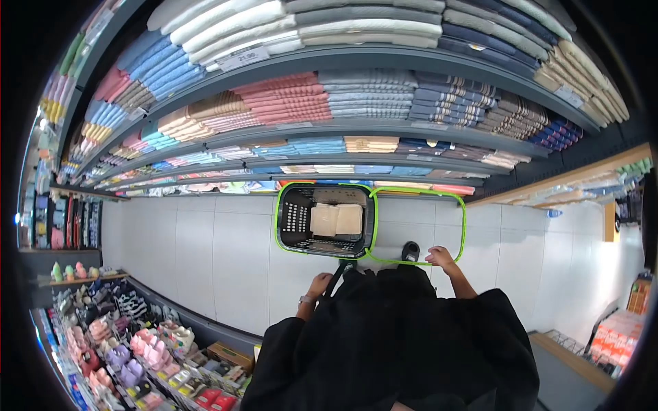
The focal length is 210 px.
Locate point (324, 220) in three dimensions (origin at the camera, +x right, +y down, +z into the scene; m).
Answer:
(-0.101, 0.009, 1.444)

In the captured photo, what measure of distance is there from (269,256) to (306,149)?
1.058 meters

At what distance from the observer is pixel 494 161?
0.673 meters

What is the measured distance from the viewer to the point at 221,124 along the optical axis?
1.666 feet

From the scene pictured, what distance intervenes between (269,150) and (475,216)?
1572 mm

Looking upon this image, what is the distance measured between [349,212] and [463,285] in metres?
0.985

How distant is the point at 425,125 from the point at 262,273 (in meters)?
1.534

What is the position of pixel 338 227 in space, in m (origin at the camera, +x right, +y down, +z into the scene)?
(-0.004, 0.053, 1.416)

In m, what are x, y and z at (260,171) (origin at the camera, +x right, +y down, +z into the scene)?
(-0.435, -0.265, 1.087)

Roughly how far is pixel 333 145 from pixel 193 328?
75.34 inches

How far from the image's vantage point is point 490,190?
90.8 cm

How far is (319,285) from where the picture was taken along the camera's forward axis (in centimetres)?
65.9

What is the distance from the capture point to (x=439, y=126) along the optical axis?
475 millimetres

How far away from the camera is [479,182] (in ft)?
3.229

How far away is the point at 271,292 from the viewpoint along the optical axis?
1535mm

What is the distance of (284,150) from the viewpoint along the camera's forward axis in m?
0.769

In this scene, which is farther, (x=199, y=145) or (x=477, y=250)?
(x=477, y=250)

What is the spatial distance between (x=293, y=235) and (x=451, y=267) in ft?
3.205

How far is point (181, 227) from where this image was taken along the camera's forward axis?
1727 millimetres
